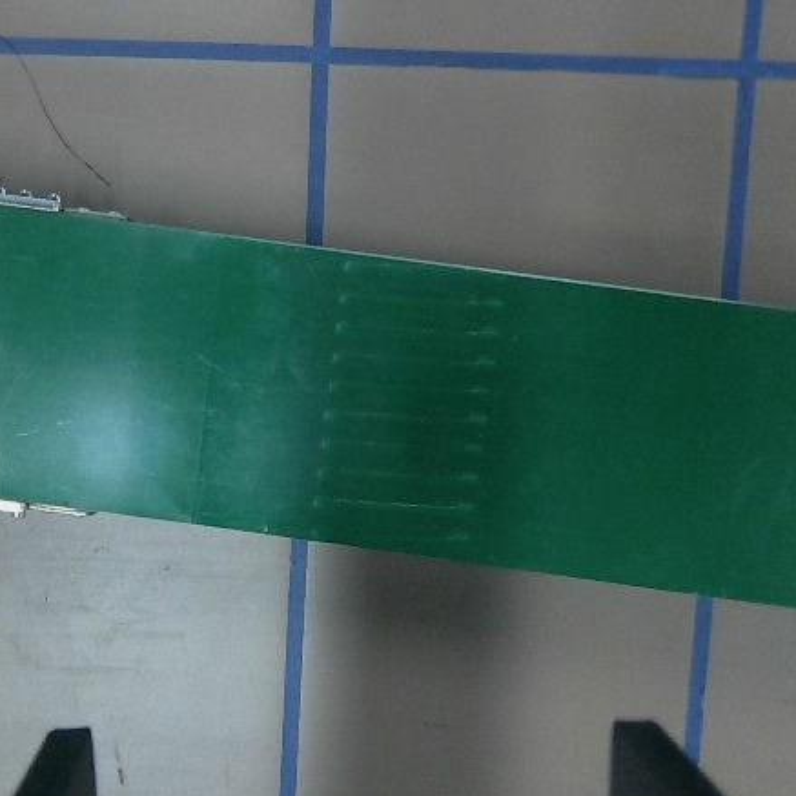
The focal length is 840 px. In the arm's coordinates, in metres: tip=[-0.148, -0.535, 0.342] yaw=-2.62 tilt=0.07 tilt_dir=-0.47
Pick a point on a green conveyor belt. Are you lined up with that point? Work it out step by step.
Green conveyor belt: at (642, 438)
Where the gripper would land: (324, 525)
Gap right in the picture: about 0.162 m
Gap up in the picture: about 0.043 m
Picture right, in the arm's axes = (cos(yaw), sin(yaw)) = (cos(-2.62), sin(-2.62)) = (-0.867, -0.498)
Picture up, in the arm's axes = (-sin(yaw), cos(yaw)) = (0.498, -0.867)
Move = gap right * picture right + gap up * picture up = 0.162 * (-0.867, -0.498) + 0.043 * (0.498, -0.867) = (-0.119, -0.118) m
Goal = tip + move = (-0.148, -0.535) + (-0.119, -0.118) = (-0.267, -0.653) m
Length of the move = sqrt((-0.119)^2 + (-0.118)^2) = 0.168 m
Lined up (within 0.02 m)? 0.168 >= 0.02, so no
